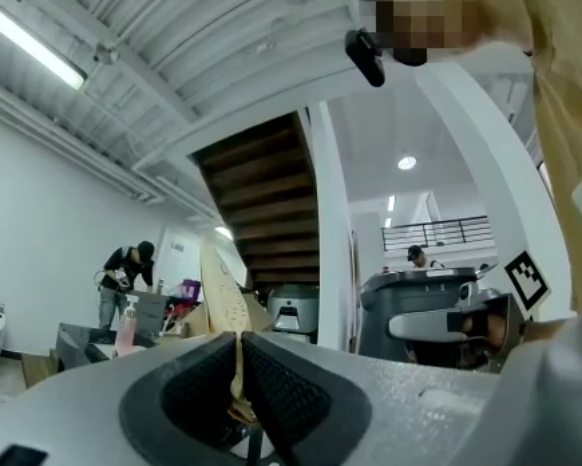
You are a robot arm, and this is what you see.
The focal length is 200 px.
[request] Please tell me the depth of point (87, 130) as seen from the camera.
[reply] Looks like 1598 millimetres.
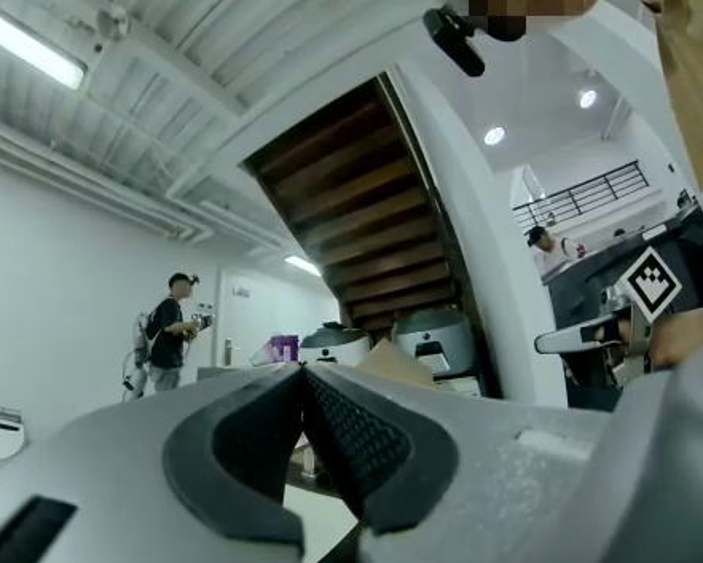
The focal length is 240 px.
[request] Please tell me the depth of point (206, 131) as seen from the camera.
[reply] Looks like 1532 millimetres.
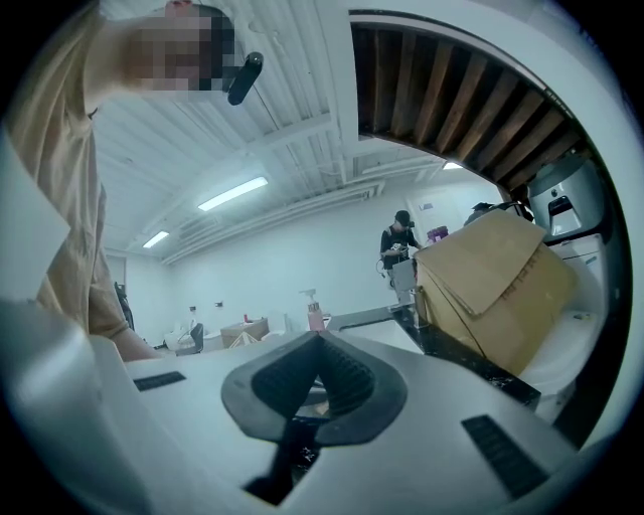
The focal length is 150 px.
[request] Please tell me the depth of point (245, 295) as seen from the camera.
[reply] Looks like 3160 millimetres.
